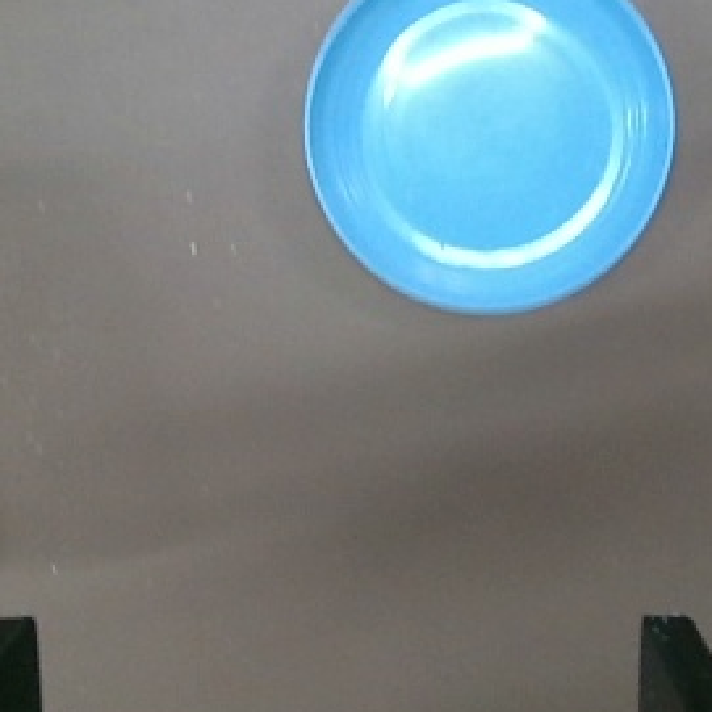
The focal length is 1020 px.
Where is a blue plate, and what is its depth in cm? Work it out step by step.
Location: (489, 98)
Opposite edges: (306, 124), (673, 124)
Size in the image = 673 - 306 = 367 px
Real size ≈ 19.8 cm
Distance from the camera = focal length · real size / size in the image = 1020 · 19.8 / 367 = 55.0 cm
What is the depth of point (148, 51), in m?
0.570
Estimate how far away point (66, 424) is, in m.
0.597
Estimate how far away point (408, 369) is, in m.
0.587
